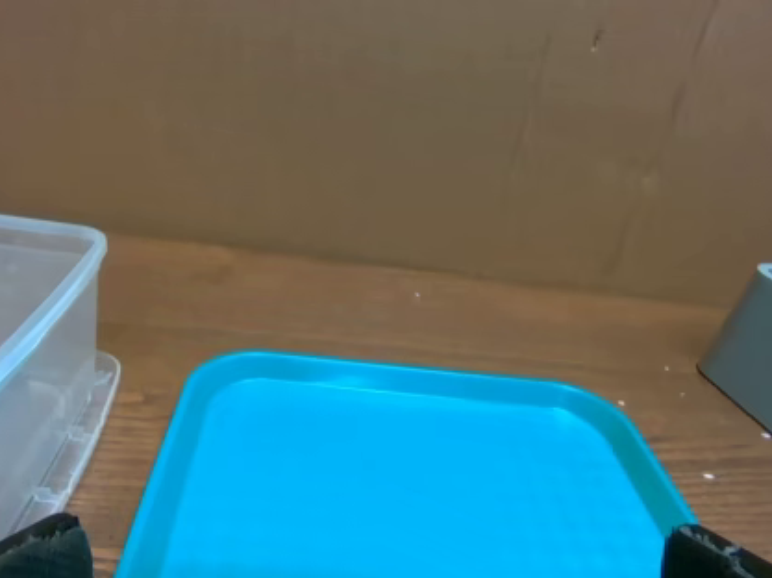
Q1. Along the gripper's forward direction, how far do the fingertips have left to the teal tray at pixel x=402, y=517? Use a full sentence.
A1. Depth-wise, along the approach, the teal tray lies in front of the fingers by 0.178 m.

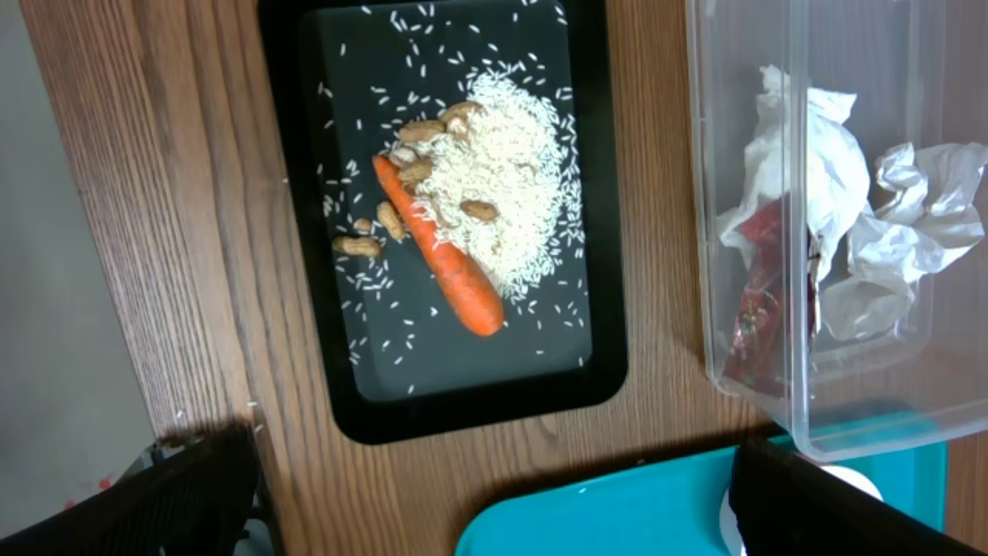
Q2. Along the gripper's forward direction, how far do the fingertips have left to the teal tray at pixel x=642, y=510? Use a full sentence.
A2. Depth-wise, along the approach, the teal tray at pixel x=642, y=510 lies in front of the fingers by 0.201 m.

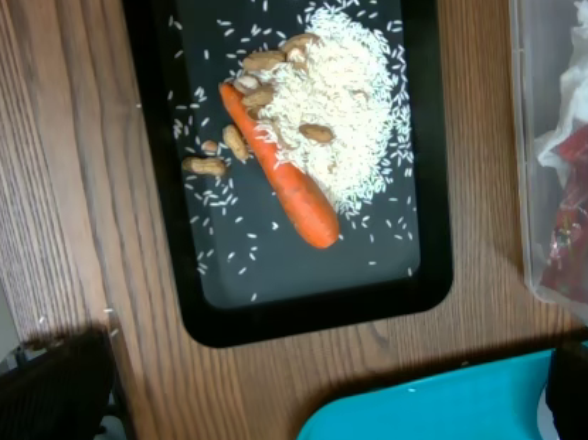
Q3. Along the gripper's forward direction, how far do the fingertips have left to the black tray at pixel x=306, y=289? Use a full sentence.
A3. Depth-wise, along the approach, the black tray lies in front of the fingers by 0.210 m.

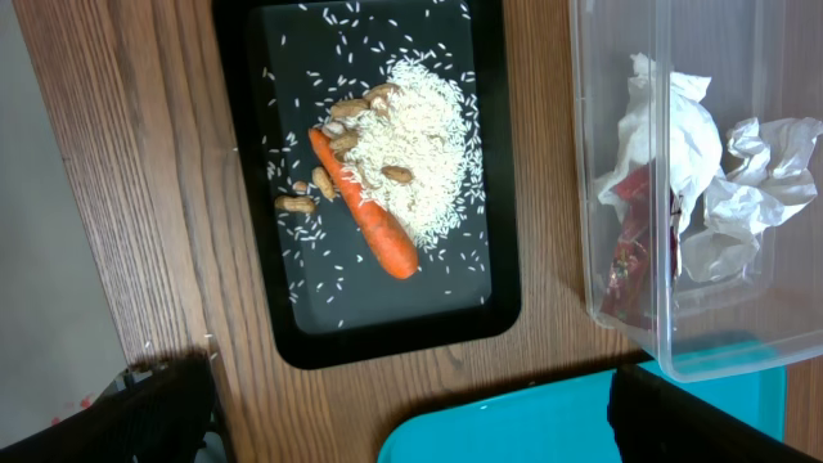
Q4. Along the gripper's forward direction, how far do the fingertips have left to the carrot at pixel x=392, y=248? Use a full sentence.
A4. Depth-wise, along the approach, the carrot lies in front of the fingers by 0.205 m.

